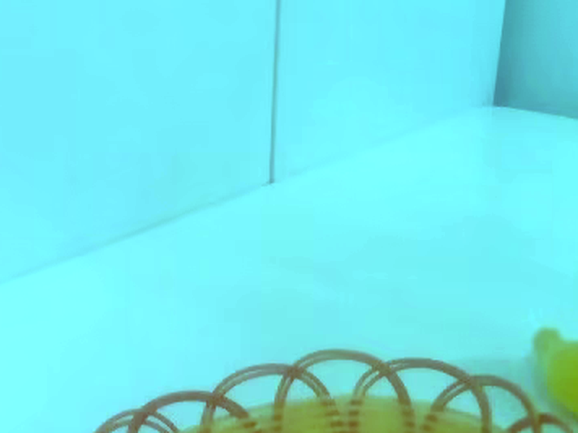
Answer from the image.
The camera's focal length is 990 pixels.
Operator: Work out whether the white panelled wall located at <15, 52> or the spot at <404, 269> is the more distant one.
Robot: spot at <404, 269>
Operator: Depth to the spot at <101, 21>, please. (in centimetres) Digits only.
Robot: 54
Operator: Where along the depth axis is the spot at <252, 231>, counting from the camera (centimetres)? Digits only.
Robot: 63
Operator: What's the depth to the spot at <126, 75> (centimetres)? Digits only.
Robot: 56
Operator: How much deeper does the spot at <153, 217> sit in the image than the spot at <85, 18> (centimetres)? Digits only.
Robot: 9
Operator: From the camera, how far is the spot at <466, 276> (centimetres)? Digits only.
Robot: 57
